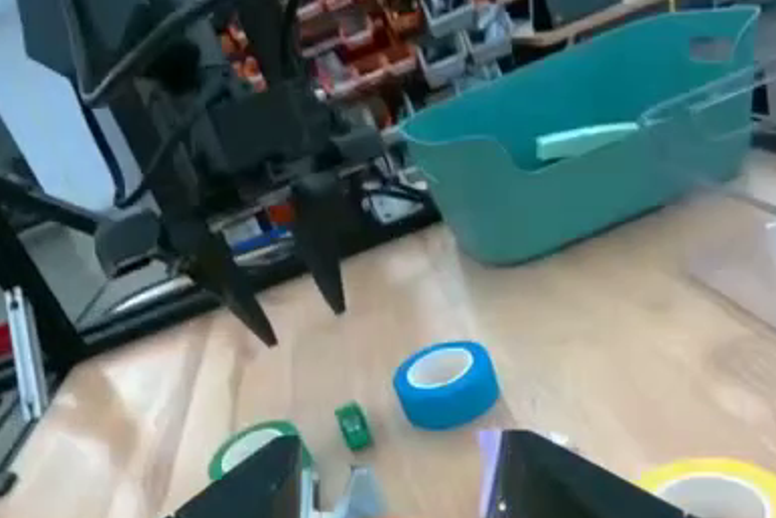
**Question:** Going by the picture, should the yellow roll @ x=722, y=490 be shifted right or left to make it more off-centre?
**Answer:** right

**Question:** Suppose the blue tape roll @ x=444, y=381 was accidentally set down in the yellow roll @ x=722, y=490's spot. To return it, should it go right or left in this view?
**Answer:** left

**Question:** Leaving out the nearer of the yellow roll @ x=722, y=490 and the blue tape roll @ x=444, y=381 to the camera, is the blue tape roll @ x=444, y=381 the one left?
**Answer:** yes

